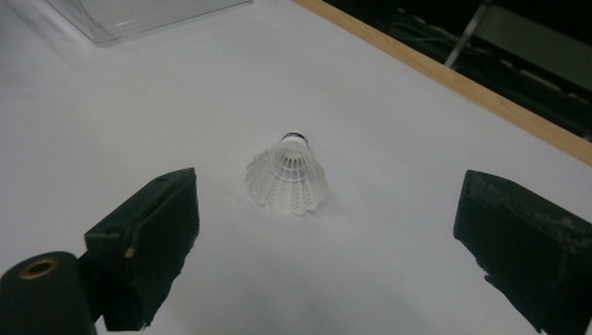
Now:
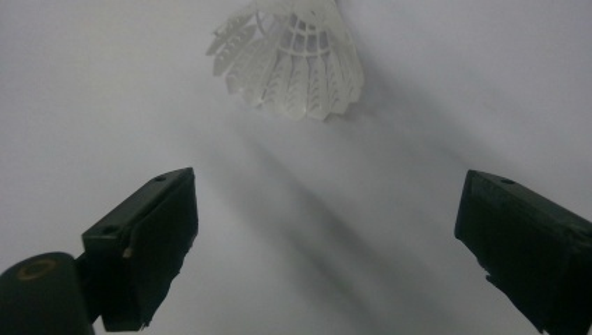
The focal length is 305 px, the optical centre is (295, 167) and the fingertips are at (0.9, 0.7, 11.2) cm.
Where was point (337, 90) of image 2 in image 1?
[310, 198]
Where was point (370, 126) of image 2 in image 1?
[330, 221]
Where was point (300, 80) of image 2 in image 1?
[288, 193]
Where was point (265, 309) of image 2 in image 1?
out of view
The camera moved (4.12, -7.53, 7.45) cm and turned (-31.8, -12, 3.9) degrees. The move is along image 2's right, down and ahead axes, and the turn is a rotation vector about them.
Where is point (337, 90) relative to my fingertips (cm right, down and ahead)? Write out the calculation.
Same point in image 1: (310, 198)
Lens distortion: small
Corrected for the turn = (310, 198) rotated by (31.8, 12, -3.9) degrees = (379, 12)
Parallax in y = 12 - 90 = -78 px
Pixels from centre = 12 - 167 = -155 px
Depth = (focal length · move down - pixels from centre · move ahead) / parallax = (305 · (-7.53) - (-155) · 7.45) / (-78) = (-2296.65 - (-1154.75)) / (-78) = -1141.9 / (-78) = 14.6 cm
Right of the camera = (x - centre x) · depth / focal length = (337 - 295) · 14.6 / 305 = 2.0 cm
Down from the camera = (y - centre y) · depth / focal length = (90 - 167) · 14.6 / 305 = -3.7 cm
Offset = (right, down, depth) - fingertips = (2.0, -3.7, 14.6) - (0.9, 0.7, 11.2) = (1.1, -4.4, 3.4) cm
Between the fingers? no
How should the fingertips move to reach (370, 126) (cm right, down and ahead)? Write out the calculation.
Same point in image 1: (330, 221)
Lens distortion: small
Corrected for the turn = (330, 221) rotated by (31.8, 12, -3.9) degrees = (401, 38)
Parallax in y = 38 - 126 = -88 px
Pixels from centre = 38 - 167 = -129 px
Depth = (focal length · move down - pixels from centre · move ahead) / parallax = (305 · (-7.53) - (-129) · 7.45) / (-88) = (-2296.65 - (-961.05)) / (-88) = -1335.6 / (-88) = 15.2 cm
Right of the camera = (x - centre x) · depth / focal length = (370 - 295) · 15.2 / 305 = 3.7 cm
Down from the camera = (y - centre y) · depth / focal length = (126 - 167) · 15.2 / 305 = -2.0 cm
Offset = (right, down, depth) - fingertips = (3.7, -2.0, 15.2) - (0.9, 0.7, 11.2) = (2.8, -2.7, 4.0) cm
Between the fingers? no
